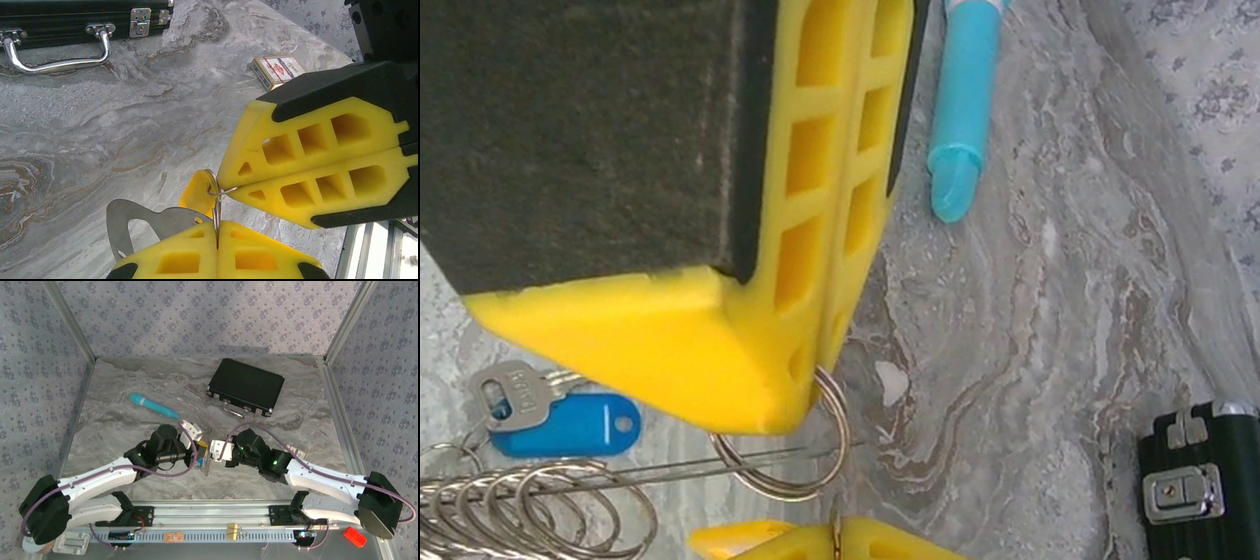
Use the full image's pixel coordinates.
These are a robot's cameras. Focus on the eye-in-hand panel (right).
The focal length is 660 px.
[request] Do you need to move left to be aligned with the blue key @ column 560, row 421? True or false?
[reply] true
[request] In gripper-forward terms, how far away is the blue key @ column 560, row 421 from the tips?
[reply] about 0.110 meters
